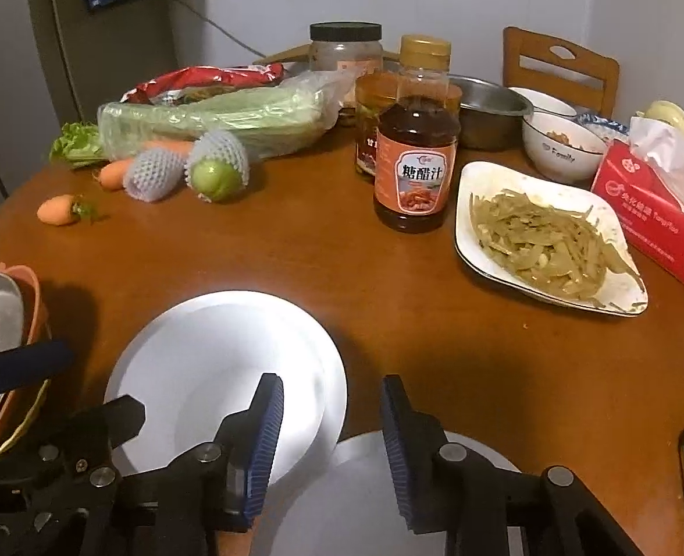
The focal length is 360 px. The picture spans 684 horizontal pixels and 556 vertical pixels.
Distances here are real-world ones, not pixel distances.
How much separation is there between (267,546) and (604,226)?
0.343 m

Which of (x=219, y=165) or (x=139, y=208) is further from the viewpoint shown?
(x=139, y=208)

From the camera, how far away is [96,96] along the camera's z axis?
0.746 m

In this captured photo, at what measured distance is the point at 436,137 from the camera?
22.8 centimetres

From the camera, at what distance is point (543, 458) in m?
0.159

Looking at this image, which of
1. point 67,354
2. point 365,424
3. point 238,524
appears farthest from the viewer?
point 365,424

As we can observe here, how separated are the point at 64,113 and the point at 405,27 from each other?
1092 millimetres

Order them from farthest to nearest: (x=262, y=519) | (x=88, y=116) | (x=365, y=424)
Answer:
(x=88, y=116)
(x=365, y=424)
(x=262, y=519)

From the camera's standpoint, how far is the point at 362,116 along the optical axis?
30.5 cm

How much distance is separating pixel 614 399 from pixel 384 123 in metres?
0.249

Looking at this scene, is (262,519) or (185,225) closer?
(262,519)

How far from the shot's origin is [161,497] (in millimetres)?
59

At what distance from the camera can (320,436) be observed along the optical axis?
123mm

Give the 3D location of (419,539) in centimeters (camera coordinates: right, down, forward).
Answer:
(2.9, 9.5, 10.4)

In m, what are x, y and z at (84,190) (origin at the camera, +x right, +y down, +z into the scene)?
(-0.330, -0.117, 0.365)

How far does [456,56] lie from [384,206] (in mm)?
1132

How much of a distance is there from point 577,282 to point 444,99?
0.532ft

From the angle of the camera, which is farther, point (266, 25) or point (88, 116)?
point (266, 25)

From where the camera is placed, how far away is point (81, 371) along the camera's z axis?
0.194 m

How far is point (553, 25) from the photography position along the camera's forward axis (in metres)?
0.880

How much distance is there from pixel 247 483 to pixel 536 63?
1251mm

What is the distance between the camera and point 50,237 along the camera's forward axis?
11.81 inches

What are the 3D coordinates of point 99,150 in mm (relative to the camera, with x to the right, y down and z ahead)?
(-308, -167, 363)
